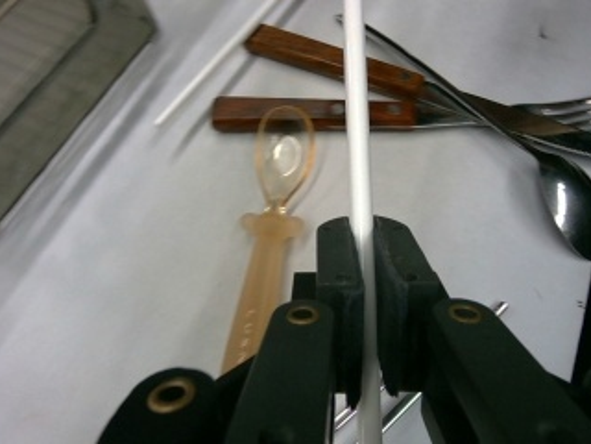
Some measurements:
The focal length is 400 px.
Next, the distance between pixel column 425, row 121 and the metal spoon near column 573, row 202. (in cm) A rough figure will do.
approx. 7 cm

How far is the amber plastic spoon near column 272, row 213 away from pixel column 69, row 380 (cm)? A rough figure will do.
approx. 10 cm

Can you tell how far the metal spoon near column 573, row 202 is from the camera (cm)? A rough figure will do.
approx. 16 cm

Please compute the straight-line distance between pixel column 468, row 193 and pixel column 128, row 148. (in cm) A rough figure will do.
approx. 16 cm

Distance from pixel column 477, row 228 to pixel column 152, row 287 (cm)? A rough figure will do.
approx. 14 cm

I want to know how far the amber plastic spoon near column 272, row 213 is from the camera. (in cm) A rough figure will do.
approx. 17 cm

